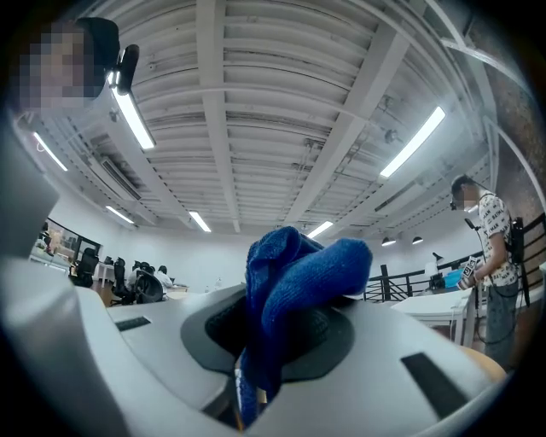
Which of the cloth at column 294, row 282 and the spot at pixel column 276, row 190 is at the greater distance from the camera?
spot at pixel column 276, row 190
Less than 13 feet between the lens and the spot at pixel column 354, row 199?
Yes
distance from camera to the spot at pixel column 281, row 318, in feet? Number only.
0.2
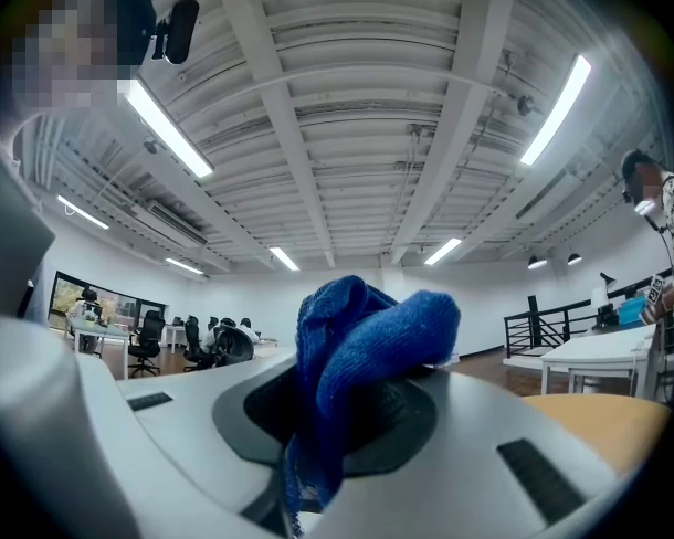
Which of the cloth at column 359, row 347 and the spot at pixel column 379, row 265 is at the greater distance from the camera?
spot at pixel column 379, row 265
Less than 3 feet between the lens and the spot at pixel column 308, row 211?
No
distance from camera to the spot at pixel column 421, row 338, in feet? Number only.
0.2
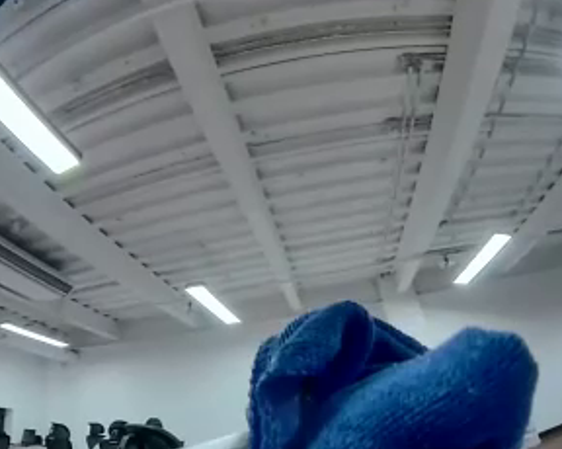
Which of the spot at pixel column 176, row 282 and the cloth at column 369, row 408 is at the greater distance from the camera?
spot at pixel column 176, row 282
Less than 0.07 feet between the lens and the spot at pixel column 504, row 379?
No
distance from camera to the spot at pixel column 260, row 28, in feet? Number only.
5.0
